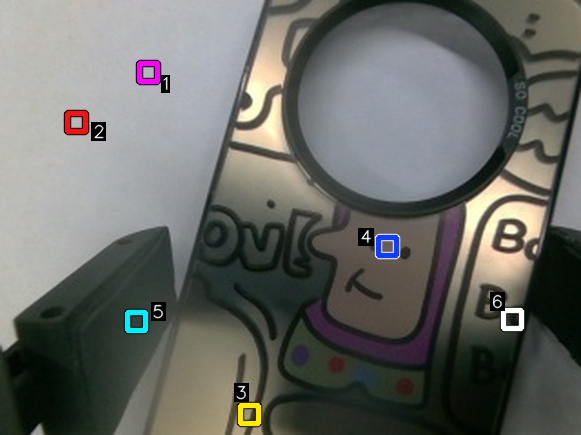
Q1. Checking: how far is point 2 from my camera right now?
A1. 4.7 inches

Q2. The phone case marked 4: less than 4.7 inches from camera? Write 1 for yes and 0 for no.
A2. 1

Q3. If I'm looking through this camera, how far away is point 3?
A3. 3.3 inches

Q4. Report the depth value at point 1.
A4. 4.6 inches

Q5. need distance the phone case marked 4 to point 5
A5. 2.2 inches

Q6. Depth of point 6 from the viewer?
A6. 3.0 inches

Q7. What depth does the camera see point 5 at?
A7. 3.0 inches

